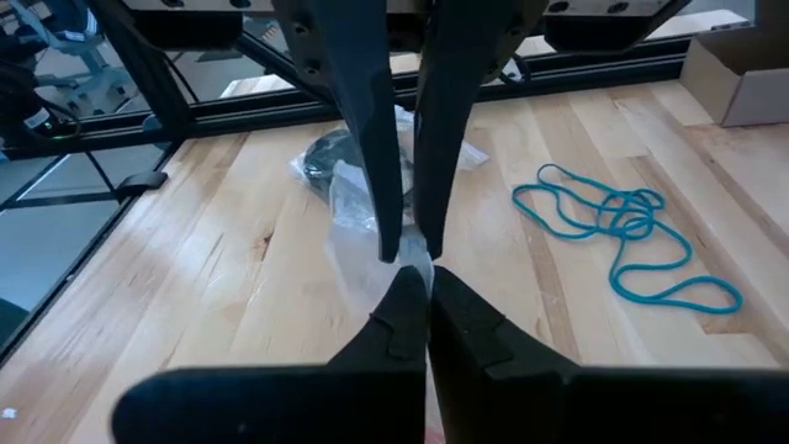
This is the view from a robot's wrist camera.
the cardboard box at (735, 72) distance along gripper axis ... 11.1 in
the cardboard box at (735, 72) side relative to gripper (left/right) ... right
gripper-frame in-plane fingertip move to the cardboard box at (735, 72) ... right by 11.6 in; up by 2.2 in
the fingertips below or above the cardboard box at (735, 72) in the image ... below
